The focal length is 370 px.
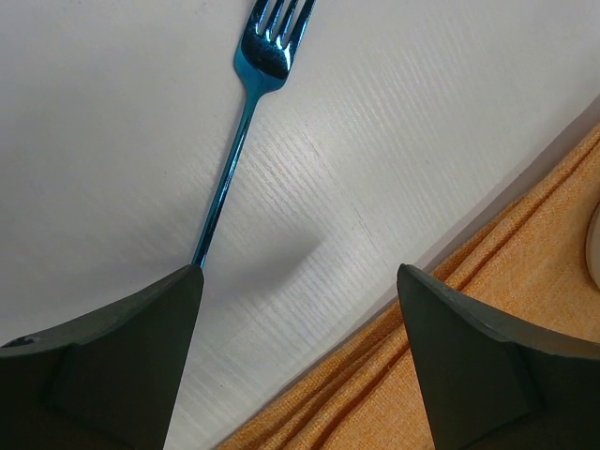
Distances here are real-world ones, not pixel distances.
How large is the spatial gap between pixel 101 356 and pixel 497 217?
0.699 feet

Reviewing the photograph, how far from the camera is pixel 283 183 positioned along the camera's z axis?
0.17m

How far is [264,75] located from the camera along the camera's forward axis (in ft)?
0.51

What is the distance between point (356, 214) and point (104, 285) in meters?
0.12

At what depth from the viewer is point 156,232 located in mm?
151

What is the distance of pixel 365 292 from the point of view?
194mm

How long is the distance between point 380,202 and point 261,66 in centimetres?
8.7

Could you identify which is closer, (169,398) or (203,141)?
(169,398)

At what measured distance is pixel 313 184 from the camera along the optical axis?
0.571 ft

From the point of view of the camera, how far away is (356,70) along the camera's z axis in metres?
0.17

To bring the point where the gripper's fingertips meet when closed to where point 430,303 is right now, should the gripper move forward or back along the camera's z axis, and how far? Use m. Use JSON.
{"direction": "back", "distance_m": 0.038}

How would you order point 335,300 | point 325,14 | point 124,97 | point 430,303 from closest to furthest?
point 430,303 < point 124,97 < point 325,14 < point 335,300

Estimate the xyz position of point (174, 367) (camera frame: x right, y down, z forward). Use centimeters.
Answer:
(-4.2, 4.4, 11.9)

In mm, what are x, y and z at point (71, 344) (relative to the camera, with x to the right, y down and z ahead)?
(-45, 22, 70)

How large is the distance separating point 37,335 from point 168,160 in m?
0.09

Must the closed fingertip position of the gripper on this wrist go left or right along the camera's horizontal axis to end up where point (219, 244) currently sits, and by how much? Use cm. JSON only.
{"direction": "left", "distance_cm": 3.5}

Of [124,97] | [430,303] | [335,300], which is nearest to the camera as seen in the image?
[430,303]

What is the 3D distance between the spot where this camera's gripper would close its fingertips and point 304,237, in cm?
3.1

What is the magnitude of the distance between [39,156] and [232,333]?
10.5cm

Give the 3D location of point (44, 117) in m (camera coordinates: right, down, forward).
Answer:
(-0.093, -0.041, 0.131)

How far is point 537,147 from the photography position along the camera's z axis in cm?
22.6

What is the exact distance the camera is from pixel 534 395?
6.2 cm

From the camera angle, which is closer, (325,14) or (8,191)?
(8,191)

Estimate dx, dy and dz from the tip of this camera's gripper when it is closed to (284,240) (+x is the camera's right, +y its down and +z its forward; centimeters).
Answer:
(-0.7, -1.3, 2.4)

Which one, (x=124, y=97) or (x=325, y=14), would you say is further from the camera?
(x=325, y=14)

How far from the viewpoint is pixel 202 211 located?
15.7 cm

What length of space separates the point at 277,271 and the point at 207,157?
0.06 metres
